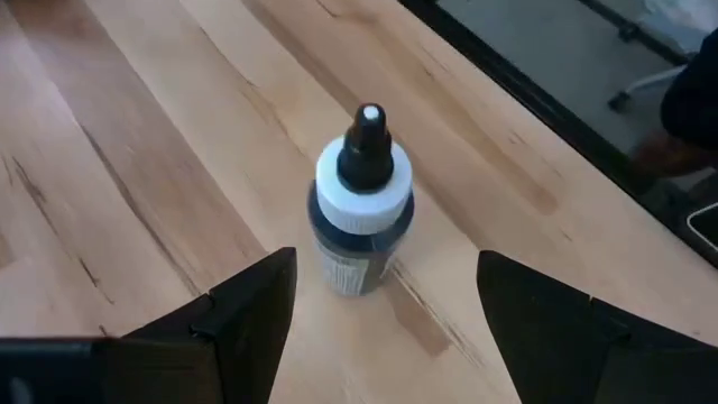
[request] depth check: point (63, 129) beyond point (458, 358)? (yes/no)
[reply] Yes
[request] How far away from the viewer does point (264, 73) sit? [millimetres] A rough figure will do. Write numbers in words.
[reply] Two hundred thirty-five millimetres
[request] Work out whether point (426, 356) or point (536, 200) is the more distant one.
[reply] Point (536, 200)
[request] Point (296, 73) is how far from the camera? [millimetres] A rough figure will do. Write numbers in words.
[reply] Two hundred thirty-six millimetres
[request] In this photo, does point (634, 73) lie less than 2800 millimetres from the point the shot was taken from? (yes/no)
[reply] Yes
[request] How far are point (634, 73) and point (296, 73) from each other? [millimetres] A rough figure will do. Write numbers in words.
[reply] One thousand six hundred twenty-seven millimetres
